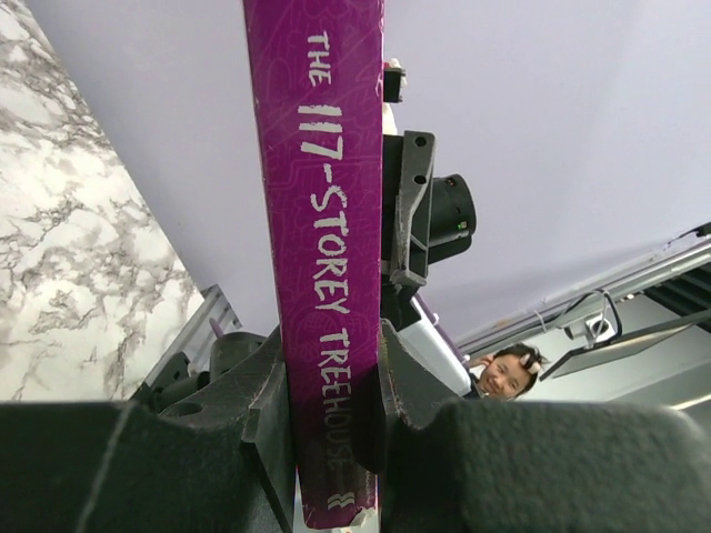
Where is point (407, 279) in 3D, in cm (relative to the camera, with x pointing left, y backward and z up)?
(-2.6, -23.8, -0.4)

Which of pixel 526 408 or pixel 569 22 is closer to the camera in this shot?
pixel 526 408

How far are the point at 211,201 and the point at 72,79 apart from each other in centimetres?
26.2

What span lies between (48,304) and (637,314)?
4.066 m

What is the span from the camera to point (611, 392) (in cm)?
275.5

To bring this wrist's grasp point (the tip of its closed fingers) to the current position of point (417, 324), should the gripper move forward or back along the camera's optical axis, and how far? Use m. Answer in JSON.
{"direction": "forward", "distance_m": 0.292}

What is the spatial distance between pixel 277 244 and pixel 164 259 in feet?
2.086

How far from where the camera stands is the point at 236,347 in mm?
471

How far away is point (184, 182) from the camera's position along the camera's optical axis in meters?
0.709

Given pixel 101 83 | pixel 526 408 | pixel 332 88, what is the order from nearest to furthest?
pixel 526 408 < pixel 332 88 < pixel 101 83

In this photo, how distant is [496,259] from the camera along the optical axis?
0.775 meters

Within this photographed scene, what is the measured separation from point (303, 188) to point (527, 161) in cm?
70.5

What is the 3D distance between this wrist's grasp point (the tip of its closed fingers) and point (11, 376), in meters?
0.342

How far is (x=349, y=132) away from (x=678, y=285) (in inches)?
165.63

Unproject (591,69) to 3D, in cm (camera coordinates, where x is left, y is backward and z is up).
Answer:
(-35.0, -64.8, 30.5)

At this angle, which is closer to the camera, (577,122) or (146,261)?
(146,261)

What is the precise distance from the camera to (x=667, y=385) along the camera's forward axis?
2.747 meters

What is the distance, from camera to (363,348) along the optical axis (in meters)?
0.101

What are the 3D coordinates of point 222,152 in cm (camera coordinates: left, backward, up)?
(21.9, -69.6, 19.1)

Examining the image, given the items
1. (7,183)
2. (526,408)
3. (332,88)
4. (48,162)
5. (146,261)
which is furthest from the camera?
(146,261)

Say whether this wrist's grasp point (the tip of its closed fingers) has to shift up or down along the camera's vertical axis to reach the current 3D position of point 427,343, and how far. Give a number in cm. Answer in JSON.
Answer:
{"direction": "down", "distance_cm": 5.8}

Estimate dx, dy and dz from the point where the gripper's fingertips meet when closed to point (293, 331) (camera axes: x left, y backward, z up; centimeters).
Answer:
(0.8, 5.2, 0.5)

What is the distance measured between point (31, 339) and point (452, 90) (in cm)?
61.0

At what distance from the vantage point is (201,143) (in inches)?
27.14

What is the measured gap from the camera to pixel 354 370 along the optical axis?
10.3 cm

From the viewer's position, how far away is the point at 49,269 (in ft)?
1.412
